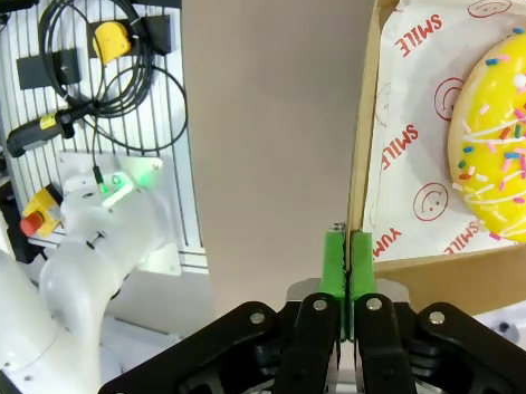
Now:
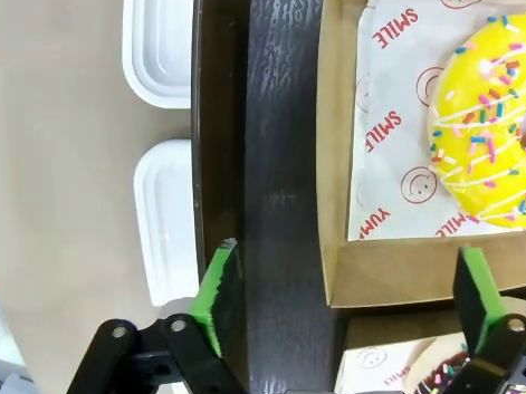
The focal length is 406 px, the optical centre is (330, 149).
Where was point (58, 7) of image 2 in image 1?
out of view
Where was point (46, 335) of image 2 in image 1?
[246, 208]
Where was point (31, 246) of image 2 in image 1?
[262, 95]
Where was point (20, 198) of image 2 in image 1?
[261, 39]
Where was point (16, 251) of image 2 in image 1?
[238, 104]
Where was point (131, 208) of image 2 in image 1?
hidden
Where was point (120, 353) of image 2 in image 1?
on the gripper
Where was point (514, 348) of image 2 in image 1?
on the gripper
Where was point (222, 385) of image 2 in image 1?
on the gripper
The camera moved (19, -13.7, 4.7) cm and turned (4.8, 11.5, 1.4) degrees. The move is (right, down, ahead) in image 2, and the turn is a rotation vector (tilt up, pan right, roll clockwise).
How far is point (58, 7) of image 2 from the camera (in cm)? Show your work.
Match in image 1: out of view, so can't triangulate
Depth by eye ≈ 32.0 cm
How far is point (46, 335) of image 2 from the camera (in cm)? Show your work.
Match in image 1: (246, 208)
Lens distortion: too large to triangulate
Depth by eye ≈ 41.9 cm
